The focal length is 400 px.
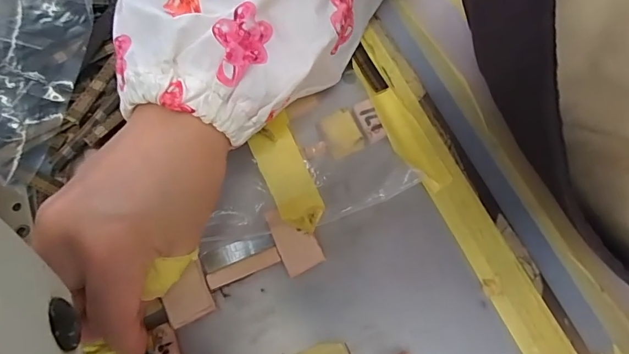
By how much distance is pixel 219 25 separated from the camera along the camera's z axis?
17.6cm

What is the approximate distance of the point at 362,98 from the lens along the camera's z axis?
9.87 inches

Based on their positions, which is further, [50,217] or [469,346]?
[469,346]

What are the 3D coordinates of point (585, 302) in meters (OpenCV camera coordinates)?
(0.144, 0.066, 0.215)

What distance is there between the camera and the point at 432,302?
0.695 ft

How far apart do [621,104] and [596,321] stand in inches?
4.39

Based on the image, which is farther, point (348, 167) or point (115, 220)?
point (348, 167)

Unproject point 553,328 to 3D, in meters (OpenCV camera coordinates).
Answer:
(0.121, 0.077, 0.204)

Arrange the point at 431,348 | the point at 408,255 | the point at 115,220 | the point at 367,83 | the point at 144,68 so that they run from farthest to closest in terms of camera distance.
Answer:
the point at 367,83 → the point at 408,255 → the point at 431,348 → the point at 144,68 → the point at 115,220

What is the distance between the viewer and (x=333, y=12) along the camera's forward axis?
197 millimetres

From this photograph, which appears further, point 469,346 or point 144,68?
point 469,346

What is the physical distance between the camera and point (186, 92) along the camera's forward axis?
0.564 feet

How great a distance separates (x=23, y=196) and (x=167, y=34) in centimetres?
13.1

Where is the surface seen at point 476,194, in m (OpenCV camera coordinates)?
(0.093, 0.010, 0.232)

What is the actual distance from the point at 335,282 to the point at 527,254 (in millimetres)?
105

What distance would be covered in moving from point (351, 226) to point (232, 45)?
0.115 meters

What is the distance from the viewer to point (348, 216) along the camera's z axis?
0.230m

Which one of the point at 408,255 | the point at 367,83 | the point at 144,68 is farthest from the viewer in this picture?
the point at 367,83

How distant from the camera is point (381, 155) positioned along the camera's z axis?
0.784ft

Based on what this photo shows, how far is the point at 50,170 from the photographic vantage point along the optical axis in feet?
0.743

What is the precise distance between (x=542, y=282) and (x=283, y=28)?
18.5 cm

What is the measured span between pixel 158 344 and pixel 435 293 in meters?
0.143

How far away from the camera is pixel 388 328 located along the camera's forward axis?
0.205 meters
